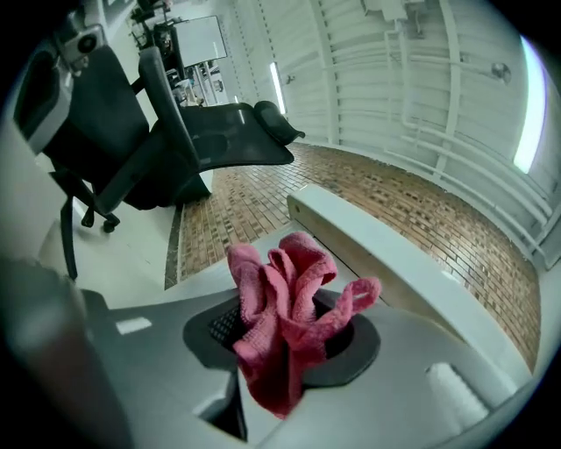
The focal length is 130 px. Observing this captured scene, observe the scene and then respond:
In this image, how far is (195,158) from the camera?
0.730 feet

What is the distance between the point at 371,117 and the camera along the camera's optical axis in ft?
4.633

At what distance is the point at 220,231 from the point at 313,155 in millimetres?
1678

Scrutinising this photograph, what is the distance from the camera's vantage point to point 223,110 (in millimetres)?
538

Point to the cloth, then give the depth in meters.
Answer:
[285,320], 0.063 meters

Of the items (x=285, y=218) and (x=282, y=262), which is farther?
(x=285, y=218)

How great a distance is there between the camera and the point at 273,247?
0.184 meters

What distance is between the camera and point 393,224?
2.291 ft

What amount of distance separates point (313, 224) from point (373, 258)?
8.8 cm

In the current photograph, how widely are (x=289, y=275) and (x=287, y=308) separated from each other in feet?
0.081

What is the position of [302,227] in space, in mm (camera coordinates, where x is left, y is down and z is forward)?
(-32, 10, 202)

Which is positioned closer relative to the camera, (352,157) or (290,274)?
(290,274)

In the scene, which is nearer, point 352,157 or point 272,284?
point 272,284

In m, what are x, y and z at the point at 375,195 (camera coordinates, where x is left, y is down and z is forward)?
(-0.755, -0.209, 0.928)

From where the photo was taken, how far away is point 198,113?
1.520 feet

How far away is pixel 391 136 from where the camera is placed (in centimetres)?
130.1

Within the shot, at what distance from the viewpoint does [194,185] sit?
1.252 metres

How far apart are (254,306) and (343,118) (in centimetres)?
272.5
